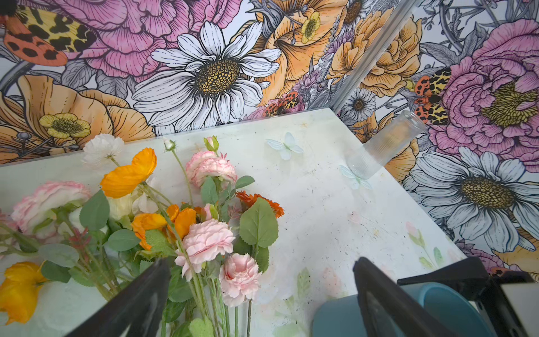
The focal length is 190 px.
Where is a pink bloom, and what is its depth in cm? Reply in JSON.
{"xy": [238, 275], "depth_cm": 26.7}
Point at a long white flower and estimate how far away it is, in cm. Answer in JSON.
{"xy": [199, 94], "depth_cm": 43.4}
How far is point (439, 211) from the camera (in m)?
0.643
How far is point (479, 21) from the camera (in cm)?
48.2
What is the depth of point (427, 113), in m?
0.606
